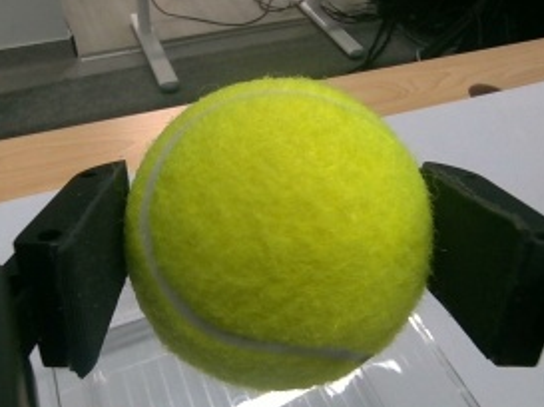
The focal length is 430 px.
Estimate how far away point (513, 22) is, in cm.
142.6
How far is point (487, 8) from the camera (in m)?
1.404
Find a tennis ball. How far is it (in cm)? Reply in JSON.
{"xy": [277, 222], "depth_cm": 8.1}
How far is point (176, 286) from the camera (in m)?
0.088
